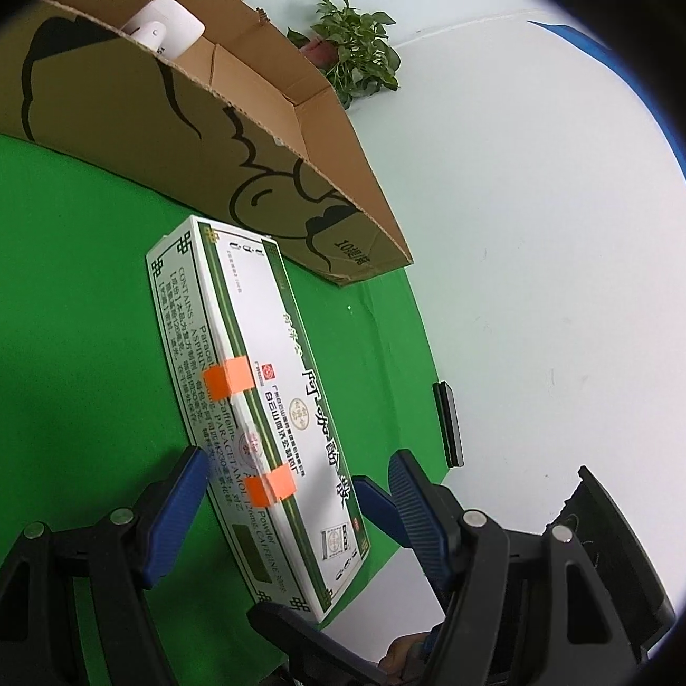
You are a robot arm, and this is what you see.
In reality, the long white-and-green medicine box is 0.064 m wide.
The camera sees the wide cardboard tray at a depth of 0.096 m.
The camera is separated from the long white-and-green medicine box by 0.115 m.
